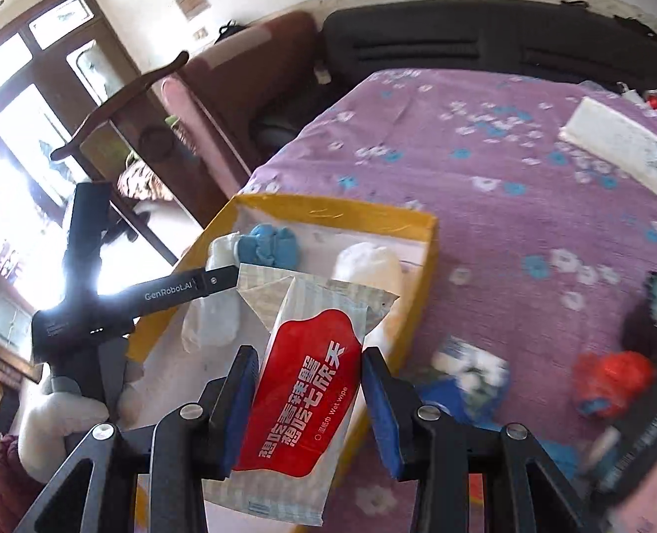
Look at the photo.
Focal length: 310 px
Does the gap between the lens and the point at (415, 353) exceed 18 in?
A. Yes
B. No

B

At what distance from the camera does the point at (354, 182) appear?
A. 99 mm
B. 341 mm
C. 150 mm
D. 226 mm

B

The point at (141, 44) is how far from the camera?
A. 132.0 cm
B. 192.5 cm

B

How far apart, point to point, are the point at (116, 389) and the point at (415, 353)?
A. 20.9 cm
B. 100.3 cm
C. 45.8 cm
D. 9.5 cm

A

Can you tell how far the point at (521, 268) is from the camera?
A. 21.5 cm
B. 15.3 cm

A

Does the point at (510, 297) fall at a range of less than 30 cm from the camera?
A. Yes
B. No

A

